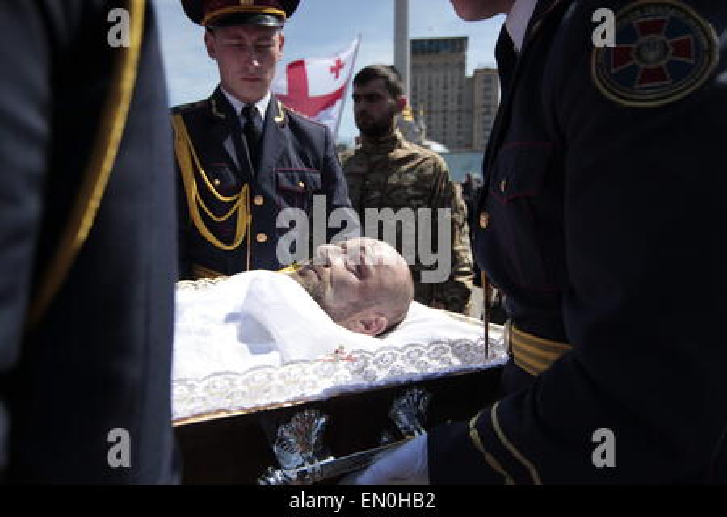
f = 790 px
is the white cloth at pixel (302,346) nearer to camera compared to the spot at (592,131)
No

Is the white lace trim at pixel (328,375) nearer the camera than the deceased man at pixel (293,311) is?
Yes

How far does the spot at (642,173) lie from the point of view of this shot? (in inches)
Around 37.0 in

Give me the range from the camera to the spot at (642,57). (in inches)
Around 38.6 in

How far away does the spot at (658,262) sit from the point where this was shot? (in inches)
Around 36.5 in

How distant is the deceased man at pixel (293,311) from the white lace trim at pixel (328,375)? (in inches)
Around 10.7 in

